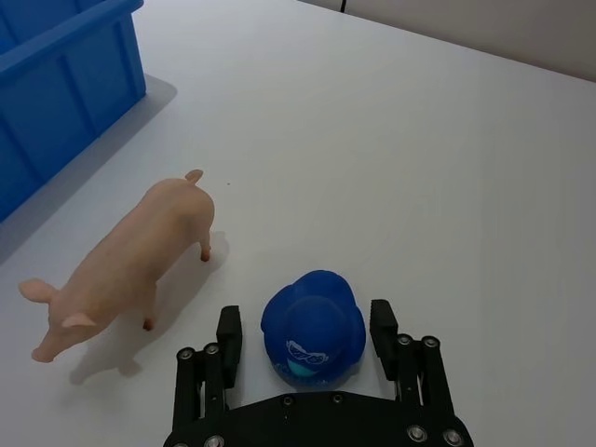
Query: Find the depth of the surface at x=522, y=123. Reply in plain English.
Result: From the lens, the surface at x=522, y=123 is about 31.8 cm away.
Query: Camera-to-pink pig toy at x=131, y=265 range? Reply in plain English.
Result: The camera sees the pink pig toy at x=131, y=265 at a depth of 14.1 cm.
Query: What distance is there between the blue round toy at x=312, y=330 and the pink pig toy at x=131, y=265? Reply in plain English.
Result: Straight-line distance, the blue round toy at x=312, y=330 to the pink pig toy at x=131, y=265: 7.6 cm.
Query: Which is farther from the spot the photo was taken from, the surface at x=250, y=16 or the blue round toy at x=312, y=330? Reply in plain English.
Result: Of the surface at x=250, y=16 and the blue round toy at x=312, y=330, the more remote from the camera is the surface at x=250, y=16.
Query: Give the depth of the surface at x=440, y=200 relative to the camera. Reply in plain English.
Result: The surface at x=440, y=200 appears at a camera distance of 24.6 cm.
